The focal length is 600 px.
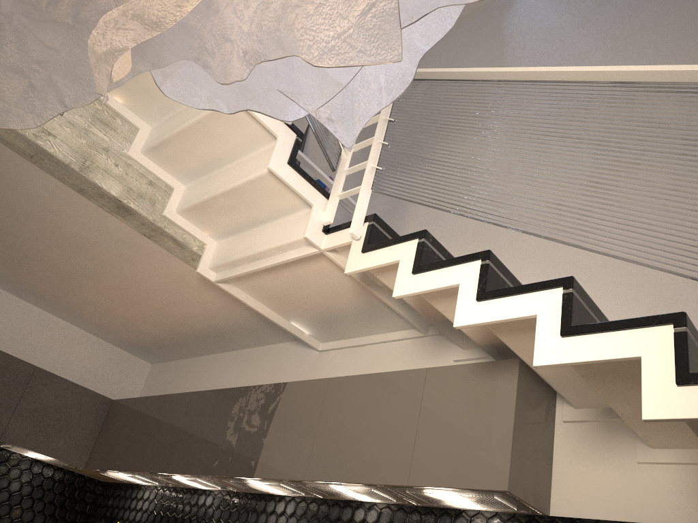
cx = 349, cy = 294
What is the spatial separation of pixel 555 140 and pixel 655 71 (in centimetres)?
35

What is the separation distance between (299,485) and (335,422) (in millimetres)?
366

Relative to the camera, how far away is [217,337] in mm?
4303

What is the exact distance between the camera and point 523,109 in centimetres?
224

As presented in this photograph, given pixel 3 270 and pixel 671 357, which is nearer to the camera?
pixel 671 357

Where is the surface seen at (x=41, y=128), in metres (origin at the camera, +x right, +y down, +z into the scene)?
(-1.38, -0.75, 2.72)

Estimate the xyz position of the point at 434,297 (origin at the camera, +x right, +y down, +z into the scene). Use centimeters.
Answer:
(33, 1, 230)

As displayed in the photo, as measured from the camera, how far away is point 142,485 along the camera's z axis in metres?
4.34

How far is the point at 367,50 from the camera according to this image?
0.54m

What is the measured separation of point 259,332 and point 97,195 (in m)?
1.47

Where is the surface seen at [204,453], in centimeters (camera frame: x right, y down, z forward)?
(-83, 91, 346)

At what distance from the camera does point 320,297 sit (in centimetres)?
327

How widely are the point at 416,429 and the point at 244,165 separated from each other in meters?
1.45

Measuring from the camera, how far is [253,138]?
2775 mm

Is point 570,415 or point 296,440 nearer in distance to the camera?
point 570,415

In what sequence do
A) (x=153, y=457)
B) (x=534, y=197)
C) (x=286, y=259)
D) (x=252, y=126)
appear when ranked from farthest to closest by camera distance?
(x=153, y=457) > (x=286, y=259) > (x=252, y=126) > (x=534, y=197)

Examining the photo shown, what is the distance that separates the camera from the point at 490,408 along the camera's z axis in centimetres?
239

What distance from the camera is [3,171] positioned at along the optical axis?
9.76 ft

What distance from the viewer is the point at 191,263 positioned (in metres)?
3.38

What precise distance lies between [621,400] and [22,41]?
186 centimetres

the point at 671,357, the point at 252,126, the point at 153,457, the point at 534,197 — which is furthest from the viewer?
the point at 153,457

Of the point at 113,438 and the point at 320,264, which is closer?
the point at 320,264

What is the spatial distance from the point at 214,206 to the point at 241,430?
4.06ft
